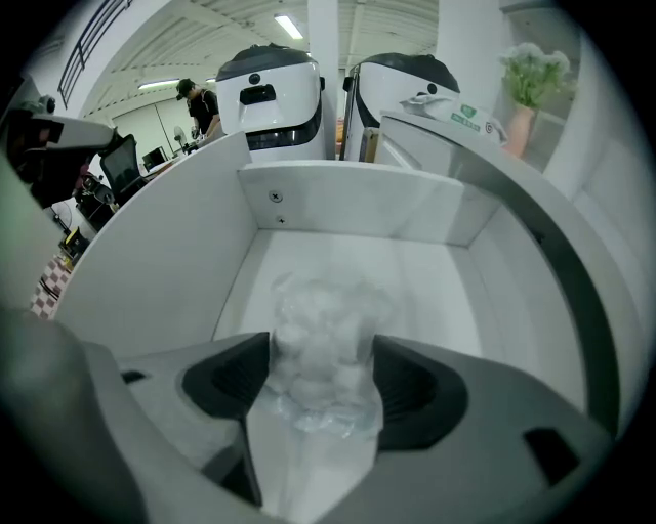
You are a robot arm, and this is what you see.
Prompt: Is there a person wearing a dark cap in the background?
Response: Yes, a person wearing a dark cap is visible in the background.

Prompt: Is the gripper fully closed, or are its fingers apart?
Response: The gripper's fingers are apart, with a translucent bag between them.

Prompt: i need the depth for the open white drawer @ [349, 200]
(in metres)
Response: Roughly 0.139 meters.

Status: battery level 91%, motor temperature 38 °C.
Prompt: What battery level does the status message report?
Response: 91%

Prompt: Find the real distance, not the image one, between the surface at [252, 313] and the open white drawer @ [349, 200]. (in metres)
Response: Roughly 0.138 meters.

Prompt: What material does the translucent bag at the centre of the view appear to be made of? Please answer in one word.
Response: Plastic

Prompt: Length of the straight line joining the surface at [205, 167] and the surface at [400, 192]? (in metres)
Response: Roughly 0.164 meters.

